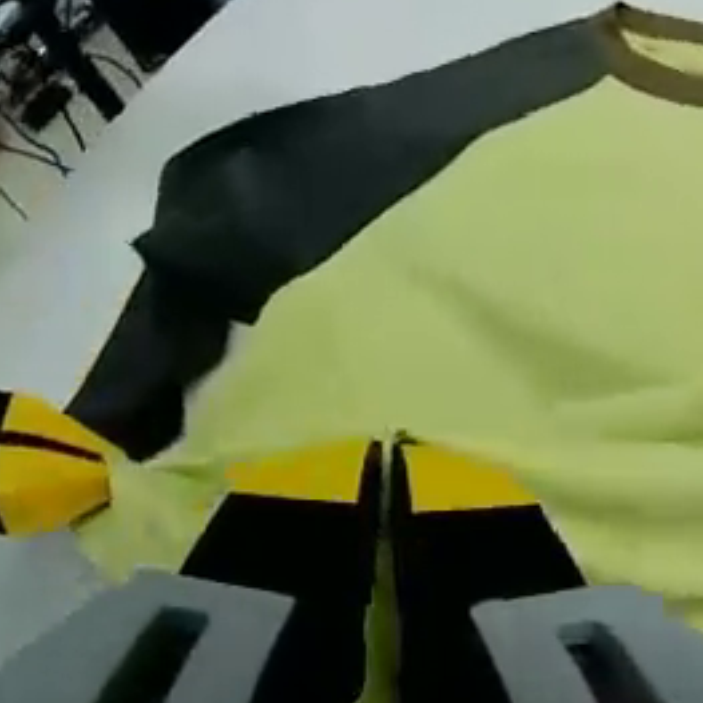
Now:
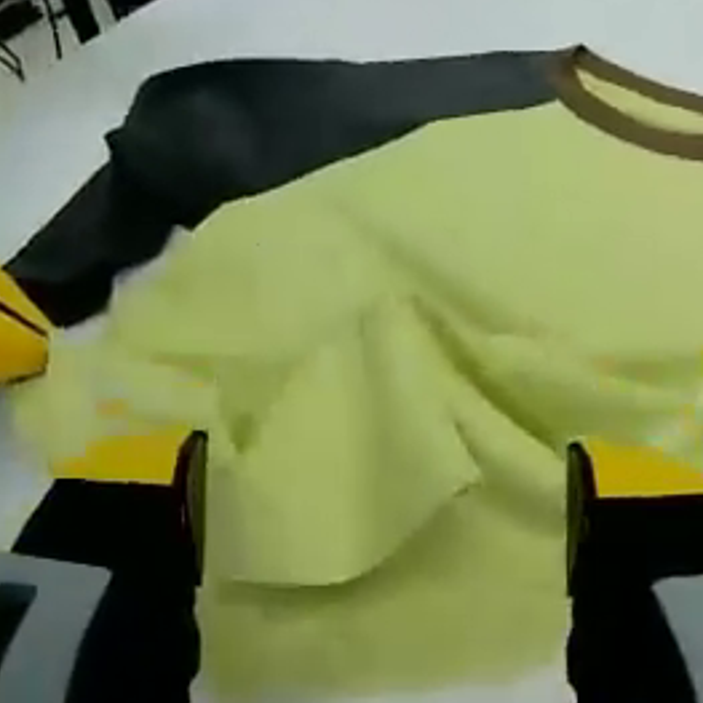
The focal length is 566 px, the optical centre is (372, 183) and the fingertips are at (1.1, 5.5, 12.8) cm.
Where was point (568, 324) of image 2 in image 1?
[682, 352]
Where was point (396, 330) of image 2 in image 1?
[495, 397]
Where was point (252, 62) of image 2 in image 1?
[274, 114]
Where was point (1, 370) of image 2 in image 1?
[65, 510]
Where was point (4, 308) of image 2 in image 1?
[47, 443]
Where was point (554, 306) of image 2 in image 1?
[663, 332]
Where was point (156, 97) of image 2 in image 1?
[181, 180]
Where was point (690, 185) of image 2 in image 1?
out of view
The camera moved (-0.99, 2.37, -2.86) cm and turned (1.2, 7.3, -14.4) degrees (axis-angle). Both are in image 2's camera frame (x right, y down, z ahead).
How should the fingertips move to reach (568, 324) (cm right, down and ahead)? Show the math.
In image 1: (682, 352)
Lens distortion: too large to triangulate
Estimated depth: about 18.6 cm
Right of the camera: about 6.9 cm
Down from the camera: about 5.0 cm
From the fingertips = (right, down, depth) - fingertips = (6.9, 5.0, 18.6) - (1.1, 5.5, 12.8) = (5.8, -0.5, 5.8) cm
If I closed now, would that point be between the fingertips? no
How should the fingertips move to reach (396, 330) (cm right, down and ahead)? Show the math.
In image 1: (495, 397)
Lens distortion: too large to triangulate
Estimated depth: about 18.8 cm
Right of the camera = (x - centre x) * depth / focal length = (396 - 372) * 18.8 / 566 = 0.8 cm
Down from the camera = (y - centre y) * depth / focal length = (330 - 183) * 18.8 / 566 = 4.9 cm
From the fingertips = (right, down, depth) - fingertips = (0.8, 4.9, 18.8) - (1.1, 5.5, 12.8) = (-0.3, -0.6, 6.0) cm
If I closed now, would that point be between the fingertips? no
